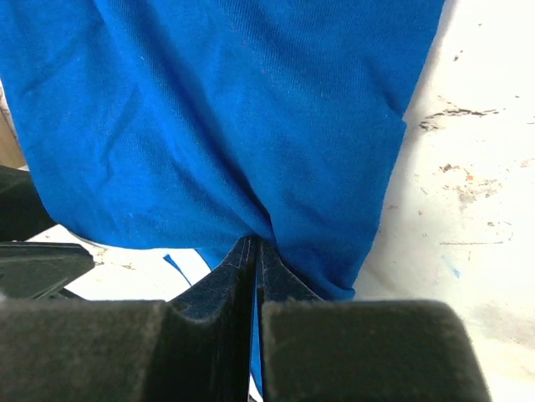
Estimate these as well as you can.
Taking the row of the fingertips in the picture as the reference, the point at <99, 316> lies below it.
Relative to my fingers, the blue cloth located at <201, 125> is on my left.
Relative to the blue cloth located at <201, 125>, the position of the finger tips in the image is lower.
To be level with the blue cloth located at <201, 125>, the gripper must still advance 2 centimetres.
